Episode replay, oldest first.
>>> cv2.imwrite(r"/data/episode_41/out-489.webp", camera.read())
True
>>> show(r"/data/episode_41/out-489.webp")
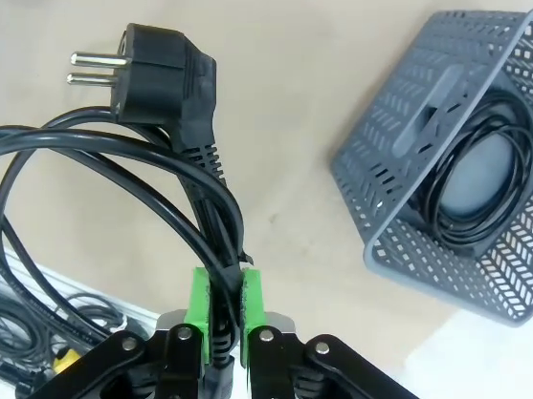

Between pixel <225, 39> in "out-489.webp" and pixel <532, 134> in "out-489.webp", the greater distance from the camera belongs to pixel <532, 134> in "out-489.webp".
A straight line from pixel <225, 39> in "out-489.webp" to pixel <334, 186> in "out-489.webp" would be one hundred seventy-three millimetres long.
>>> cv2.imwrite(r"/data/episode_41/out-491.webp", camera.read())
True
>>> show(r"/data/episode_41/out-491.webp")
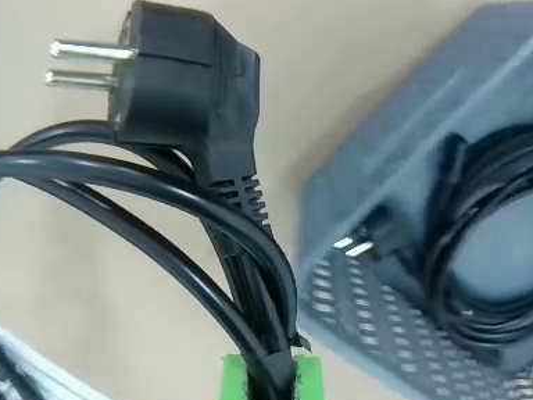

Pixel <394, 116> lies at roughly two hundred seventy-eight millimetres from the camera.
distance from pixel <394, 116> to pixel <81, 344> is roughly three hundred fourteen millimetres
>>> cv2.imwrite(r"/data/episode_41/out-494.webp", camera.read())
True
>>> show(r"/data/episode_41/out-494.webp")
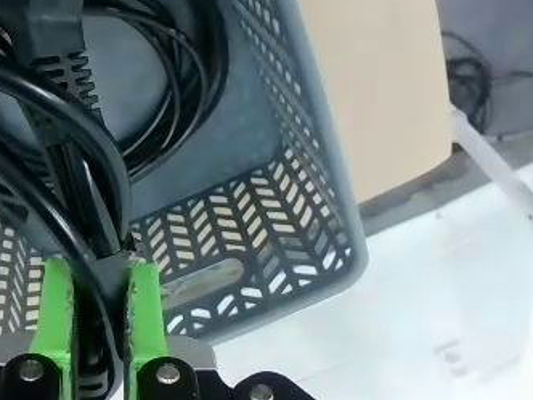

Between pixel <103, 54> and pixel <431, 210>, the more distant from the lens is pixel <431, 210>.
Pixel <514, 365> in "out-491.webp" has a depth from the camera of four hundred ten millimetres.
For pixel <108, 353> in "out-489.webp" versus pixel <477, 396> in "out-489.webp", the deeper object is pixel <477, 396> in "out-489.webp".
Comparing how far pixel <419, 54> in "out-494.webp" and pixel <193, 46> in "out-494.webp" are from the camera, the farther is pixel <419, 54> in "out-494.webp".
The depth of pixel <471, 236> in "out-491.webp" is three hundred sixty-one millimetres.
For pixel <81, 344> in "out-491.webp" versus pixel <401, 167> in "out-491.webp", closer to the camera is pixel <401, 167> in "out-491.webp".
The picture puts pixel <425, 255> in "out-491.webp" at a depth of three hundred fifty-two millimetres.
